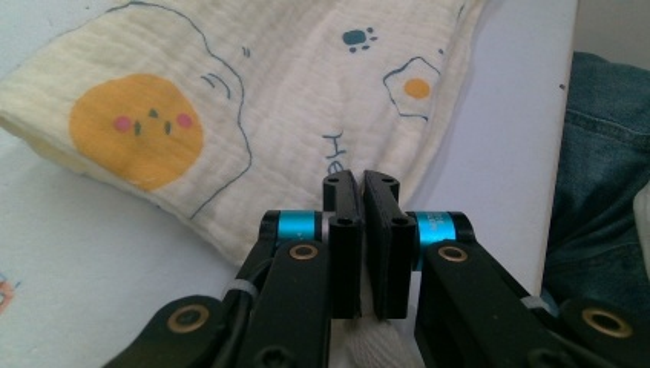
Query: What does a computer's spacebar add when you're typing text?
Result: A blank space
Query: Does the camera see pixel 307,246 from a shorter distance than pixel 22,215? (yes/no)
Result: Yes
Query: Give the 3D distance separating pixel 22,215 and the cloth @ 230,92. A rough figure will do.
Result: Around 80 millimeters, point to point.
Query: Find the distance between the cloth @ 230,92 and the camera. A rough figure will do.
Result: I'd estimate 114 millimeters.
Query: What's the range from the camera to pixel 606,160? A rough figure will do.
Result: I'd estimate 239 millimeters.
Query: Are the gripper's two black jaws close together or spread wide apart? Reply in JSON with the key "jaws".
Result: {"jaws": "close together"}
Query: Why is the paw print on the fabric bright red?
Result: The paw print isn't red; it's a dark blue-green.
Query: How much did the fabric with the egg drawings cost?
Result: The photo can't tell us what the fabric cost.
